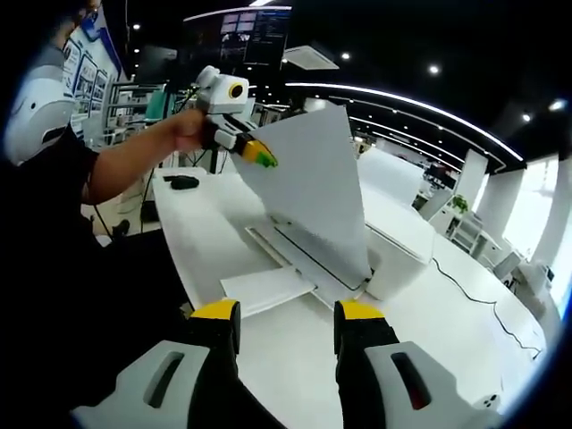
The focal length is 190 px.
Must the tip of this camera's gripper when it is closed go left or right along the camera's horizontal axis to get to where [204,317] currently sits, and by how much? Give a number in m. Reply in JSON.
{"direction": "left", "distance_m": 0.053}

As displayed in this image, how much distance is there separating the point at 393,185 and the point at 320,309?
415 mm

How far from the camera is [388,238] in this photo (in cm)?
23.5

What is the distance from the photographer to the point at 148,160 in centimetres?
25.8

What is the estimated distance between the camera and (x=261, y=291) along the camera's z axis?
23.2 centimetres

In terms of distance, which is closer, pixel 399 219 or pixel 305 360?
pixel 305 360

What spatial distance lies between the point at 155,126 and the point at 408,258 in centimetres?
45.5

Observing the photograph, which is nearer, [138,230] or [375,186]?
[375,186]

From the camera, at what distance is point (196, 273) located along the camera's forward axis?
28.0 cm

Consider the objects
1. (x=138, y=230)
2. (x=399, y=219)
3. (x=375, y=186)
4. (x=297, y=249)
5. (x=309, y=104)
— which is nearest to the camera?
(x=399, y=219)

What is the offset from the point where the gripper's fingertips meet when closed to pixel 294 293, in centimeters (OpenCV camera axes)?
(-0.1, 5.5, 12.6)

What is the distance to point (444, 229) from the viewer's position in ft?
8.025

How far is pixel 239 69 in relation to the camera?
0.674 metres

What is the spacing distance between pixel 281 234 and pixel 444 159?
6554mm

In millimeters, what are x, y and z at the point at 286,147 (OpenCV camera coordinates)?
(-1, -92, 236)

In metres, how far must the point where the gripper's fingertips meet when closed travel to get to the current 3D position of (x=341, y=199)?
0.142

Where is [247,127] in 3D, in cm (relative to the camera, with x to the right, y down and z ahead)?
(-6.3, -14.1, 26.8)

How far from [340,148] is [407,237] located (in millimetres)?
172

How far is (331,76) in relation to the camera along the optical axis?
342.6cm

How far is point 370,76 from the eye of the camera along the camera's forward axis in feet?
9.247

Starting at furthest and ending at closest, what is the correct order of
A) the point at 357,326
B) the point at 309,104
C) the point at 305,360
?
the point at 309,104
the point at 305,360
the point at 357,326

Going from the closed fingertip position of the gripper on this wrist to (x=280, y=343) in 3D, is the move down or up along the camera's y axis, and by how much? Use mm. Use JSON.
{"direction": "down", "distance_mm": 115}

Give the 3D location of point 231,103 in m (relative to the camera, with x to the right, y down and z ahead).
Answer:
(-0.087, -0.178, 0.247)

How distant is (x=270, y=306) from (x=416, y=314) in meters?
0.322

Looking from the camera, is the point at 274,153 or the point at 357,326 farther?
the point at 274,153

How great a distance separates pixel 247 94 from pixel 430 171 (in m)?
6.079

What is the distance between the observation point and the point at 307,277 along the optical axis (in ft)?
1.012
